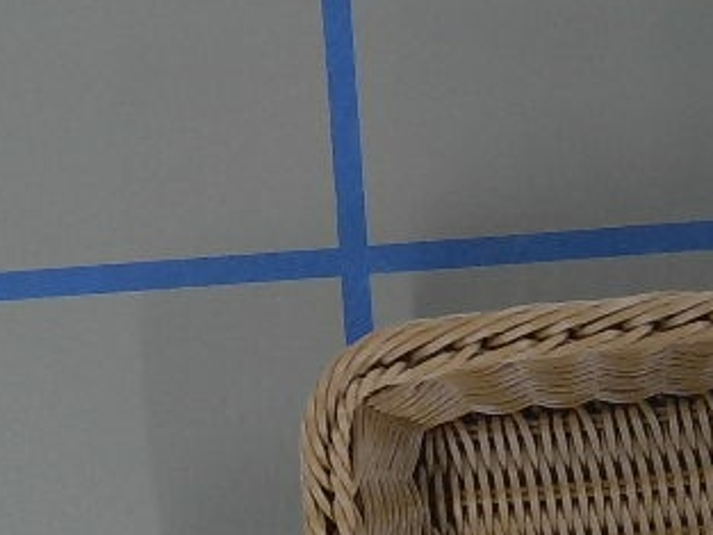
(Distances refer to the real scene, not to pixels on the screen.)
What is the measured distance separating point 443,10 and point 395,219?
74 millimetres

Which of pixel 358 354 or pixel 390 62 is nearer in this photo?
pixel 358 354

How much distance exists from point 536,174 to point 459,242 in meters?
0.036

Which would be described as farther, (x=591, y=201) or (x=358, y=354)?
(x=591, y=201)

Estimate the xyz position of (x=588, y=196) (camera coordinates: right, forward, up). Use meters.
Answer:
(0.080, 0.373, 0.024)

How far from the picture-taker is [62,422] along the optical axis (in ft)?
1.200

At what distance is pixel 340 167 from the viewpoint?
0.372 metres

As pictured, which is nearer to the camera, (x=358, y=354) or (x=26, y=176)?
(x=358, y=354)

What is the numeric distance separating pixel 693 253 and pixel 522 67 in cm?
8.8

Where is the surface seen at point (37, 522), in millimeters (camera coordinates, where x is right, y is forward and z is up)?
(-112, 364, -90)

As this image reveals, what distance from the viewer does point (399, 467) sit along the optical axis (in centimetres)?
34.0

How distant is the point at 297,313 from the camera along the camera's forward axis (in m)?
0.369

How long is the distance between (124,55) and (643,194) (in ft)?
0.613

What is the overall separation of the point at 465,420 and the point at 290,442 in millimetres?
62

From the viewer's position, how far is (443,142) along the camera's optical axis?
373 millimetres

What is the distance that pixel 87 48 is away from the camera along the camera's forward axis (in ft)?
1.221

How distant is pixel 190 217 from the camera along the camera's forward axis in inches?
14.57

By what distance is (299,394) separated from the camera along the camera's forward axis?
368mm

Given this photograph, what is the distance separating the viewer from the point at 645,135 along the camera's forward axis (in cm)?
37.4

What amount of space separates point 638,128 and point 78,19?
198 mm

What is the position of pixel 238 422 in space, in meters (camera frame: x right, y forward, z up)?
(-0.042, 0.367, -0.054)
